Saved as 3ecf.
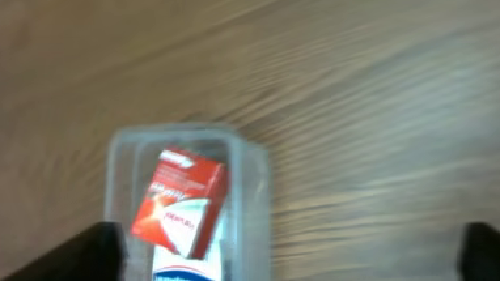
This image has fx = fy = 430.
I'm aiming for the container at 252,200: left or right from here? left
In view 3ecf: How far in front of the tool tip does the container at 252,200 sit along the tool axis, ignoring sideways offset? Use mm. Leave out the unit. 251
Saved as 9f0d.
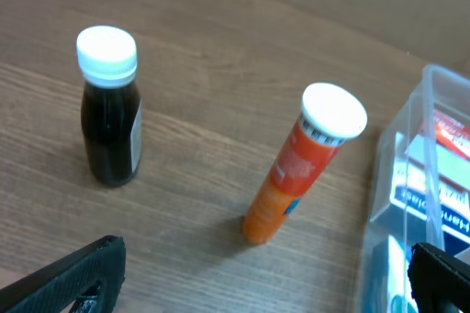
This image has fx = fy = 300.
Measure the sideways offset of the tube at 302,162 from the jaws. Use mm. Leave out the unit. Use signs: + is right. 19
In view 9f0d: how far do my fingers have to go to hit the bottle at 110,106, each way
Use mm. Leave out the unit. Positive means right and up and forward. (-91, 18, 96)
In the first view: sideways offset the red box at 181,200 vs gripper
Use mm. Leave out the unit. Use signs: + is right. -97
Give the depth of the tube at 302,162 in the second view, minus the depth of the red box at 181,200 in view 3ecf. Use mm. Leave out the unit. -234
